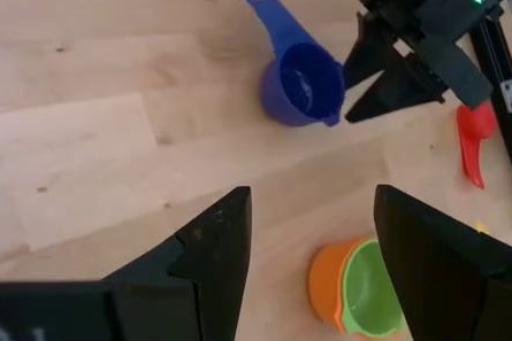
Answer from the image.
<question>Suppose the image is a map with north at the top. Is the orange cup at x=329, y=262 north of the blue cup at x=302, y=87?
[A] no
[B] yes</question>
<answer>[A]</answer>
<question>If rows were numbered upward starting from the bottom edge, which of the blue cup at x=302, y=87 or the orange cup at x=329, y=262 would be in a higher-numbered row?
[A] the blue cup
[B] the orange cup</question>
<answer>[A]</answer>
